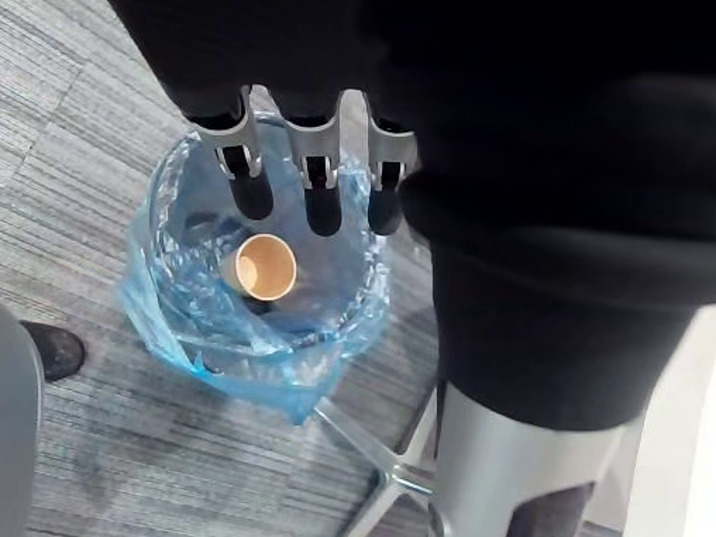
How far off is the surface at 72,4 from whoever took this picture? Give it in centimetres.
Approximately 58.1 centimetres.
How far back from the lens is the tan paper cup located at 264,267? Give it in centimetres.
Approximately 56.8 centimetres.
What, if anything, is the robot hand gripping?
Nothing
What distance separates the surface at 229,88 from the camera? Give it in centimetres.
Approximately 9.5 centimetres.
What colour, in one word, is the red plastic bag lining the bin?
Blue
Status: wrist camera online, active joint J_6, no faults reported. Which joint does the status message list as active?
J_6
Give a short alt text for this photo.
Robot hand above a lined waste bin
